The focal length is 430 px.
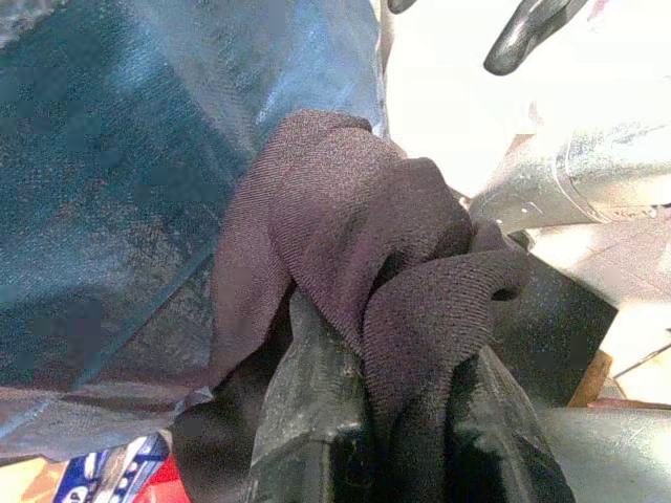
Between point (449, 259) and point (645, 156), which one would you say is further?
point (645, 156)

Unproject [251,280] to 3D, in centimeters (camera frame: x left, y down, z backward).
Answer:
(2.2, 0.7, -10.4)

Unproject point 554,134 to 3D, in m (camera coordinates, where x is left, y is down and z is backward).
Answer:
(-0.165, -0.092, -0.333)

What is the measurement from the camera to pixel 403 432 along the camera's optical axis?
0.060m

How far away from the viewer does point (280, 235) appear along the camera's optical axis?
8.3cm

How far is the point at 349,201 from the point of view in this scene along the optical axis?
0.243 ft

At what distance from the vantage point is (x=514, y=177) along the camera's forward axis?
0.417 metres

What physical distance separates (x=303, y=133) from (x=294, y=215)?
0.075ft

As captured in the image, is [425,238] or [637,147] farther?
[637,147]

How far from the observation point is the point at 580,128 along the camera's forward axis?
30.3 centimetres

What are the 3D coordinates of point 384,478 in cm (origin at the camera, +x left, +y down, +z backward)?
(-0.6, 3.3, -6.2)

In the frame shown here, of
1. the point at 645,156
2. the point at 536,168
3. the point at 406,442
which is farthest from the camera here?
the point at 536,168

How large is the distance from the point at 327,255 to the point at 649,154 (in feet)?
0.852

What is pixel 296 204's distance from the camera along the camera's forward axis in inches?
3.21

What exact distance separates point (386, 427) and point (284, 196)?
47 millimetres

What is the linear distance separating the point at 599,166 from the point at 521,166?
0.359ft

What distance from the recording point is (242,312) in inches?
4.36

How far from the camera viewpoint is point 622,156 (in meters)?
0.267

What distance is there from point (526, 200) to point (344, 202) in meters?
0.377

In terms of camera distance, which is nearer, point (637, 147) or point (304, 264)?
point (304, 264)

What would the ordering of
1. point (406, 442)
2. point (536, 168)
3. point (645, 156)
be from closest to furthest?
point (406, 442)
point (645, 156)
point (536, 168)

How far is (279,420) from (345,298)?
0.066ft

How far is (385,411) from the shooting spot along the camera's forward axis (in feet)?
0.203
